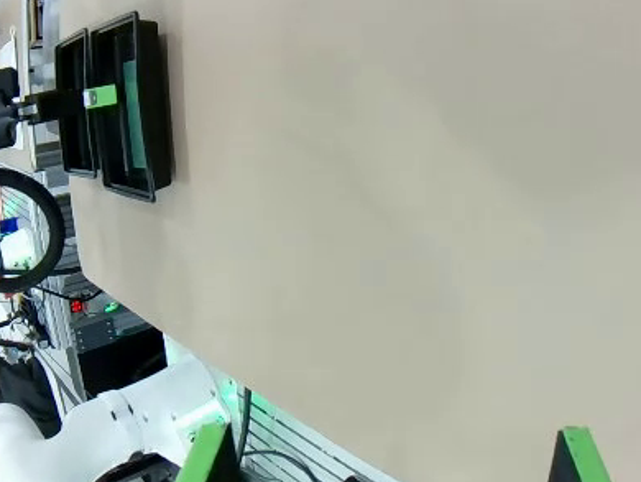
How far apart are the surface at 581,158 and the surface at 589,362 in real space, point to point in inches?
approx. 4.3 inches
Distance of the surface at 581,158 from the lens in inches?
approx. 10.7 inches
the camera and the surface at 589,362 less than 6 inches apart? (yes/no)
no
Work out how far the surface at 401,38 is from the surface at 188,83. In inches, please.
approx. 10.6 inches
the surface at 401,38 vs the surface at 252,341, which is further away
the surface at 252,341
What's the camera depth reading for the surface at 188,83 in inches?
approx. 21.4 inches
Guess how far the surface at 257,387 is from the lens. In inches, please.
approx. 22.1 inches
